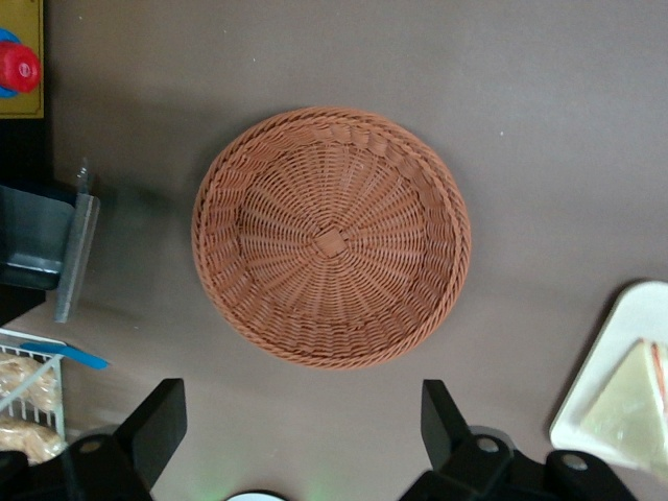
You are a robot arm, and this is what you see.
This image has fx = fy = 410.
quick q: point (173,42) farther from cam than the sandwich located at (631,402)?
no
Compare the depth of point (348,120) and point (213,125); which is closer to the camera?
point (348,120)
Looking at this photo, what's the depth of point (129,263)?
~51.8 cm
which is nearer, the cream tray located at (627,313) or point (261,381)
the cream tray located at (627,313)
